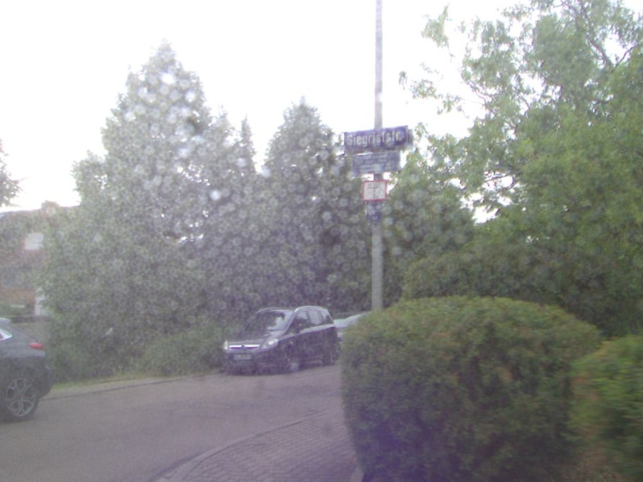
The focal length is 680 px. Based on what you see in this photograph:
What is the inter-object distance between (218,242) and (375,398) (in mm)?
16555

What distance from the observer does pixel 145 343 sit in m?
20.8

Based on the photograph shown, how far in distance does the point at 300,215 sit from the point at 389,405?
24209 millimetres

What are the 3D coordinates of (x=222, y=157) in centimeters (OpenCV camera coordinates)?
(-312, -251, 2154)

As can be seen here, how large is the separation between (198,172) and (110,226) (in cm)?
400

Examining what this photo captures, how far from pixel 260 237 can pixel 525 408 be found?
17.6 m

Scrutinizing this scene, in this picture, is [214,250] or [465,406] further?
[214,250]

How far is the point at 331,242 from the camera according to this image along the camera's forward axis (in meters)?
33.1

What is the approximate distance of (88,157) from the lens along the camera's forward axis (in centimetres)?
2225

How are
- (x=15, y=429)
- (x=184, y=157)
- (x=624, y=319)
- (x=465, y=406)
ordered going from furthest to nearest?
(x=184, y=157) → (x=15, y=429) → (x=624, y=319) → (x=465, y=406)

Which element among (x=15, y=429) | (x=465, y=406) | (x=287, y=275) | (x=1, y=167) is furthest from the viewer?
(x=287, y=275)

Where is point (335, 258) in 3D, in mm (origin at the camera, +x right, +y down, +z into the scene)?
(554, 766, 29515)

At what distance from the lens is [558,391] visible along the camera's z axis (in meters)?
4.30

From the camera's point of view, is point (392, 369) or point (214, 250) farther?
point (214, 250)

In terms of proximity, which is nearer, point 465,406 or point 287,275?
point 465,406

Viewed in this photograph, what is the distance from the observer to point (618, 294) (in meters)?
7.16

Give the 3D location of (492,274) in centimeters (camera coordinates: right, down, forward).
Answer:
(173, 34, 715)

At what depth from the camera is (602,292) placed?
282 inches

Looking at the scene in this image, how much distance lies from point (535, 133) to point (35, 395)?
7427 millimetres

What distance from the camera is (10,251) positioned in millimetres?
13577

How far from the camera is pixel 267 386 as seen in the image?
1337 cm

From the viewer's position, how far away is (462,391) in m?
4.21

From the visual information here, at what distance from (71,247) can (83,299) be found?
7.42ft
